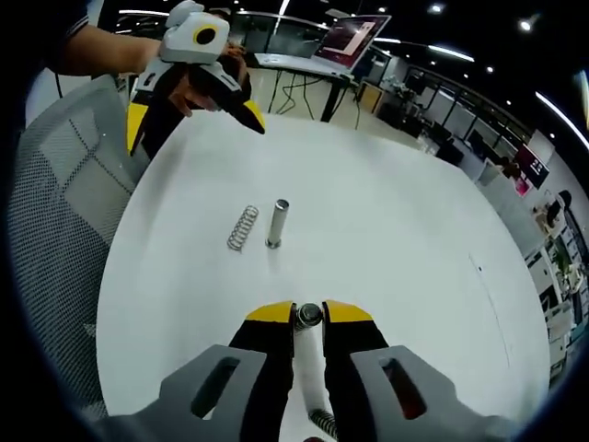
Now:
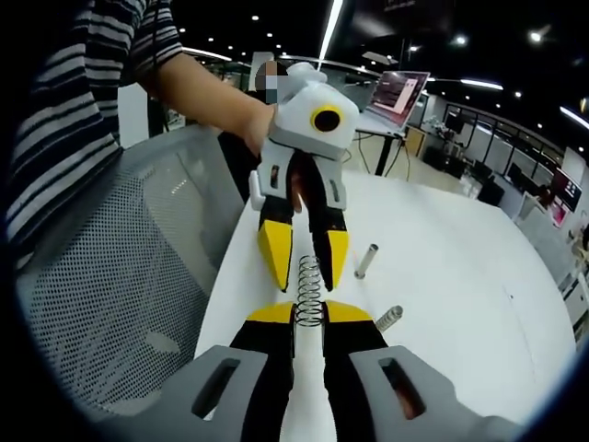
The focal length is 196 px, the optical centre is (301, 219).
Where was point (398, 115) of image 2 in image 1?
[347, 57]
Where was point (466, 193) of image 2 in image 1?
[422, 151]
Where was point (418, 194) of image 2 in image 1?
[366, 143]
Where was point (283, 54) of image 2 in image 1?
[241, 10]
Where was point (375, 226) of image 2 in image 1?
[306, 175]
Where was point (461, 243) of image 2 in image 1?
[418, 201]
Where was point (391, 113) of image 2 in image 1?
[339, 55]
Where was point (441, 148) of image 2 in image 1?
[398, 106]
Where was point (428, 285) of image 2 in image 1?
[375, 254]
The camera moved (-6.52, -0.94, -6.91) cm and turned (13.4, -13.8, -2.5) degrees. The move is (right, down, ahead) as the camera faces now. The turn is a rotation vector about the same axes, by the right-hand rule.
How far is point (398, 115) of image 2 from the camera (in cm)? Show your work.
Match in image 1: (347, 57)
Lens distortion: too large to triangulate
Estimated depth ≈ 52.8 cm
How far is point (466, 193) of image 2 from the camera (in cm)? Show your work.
Match in image 1: (422, 151)
Lens distortion: too large to triangulate
Estimated depth ≈ 309.7 cm
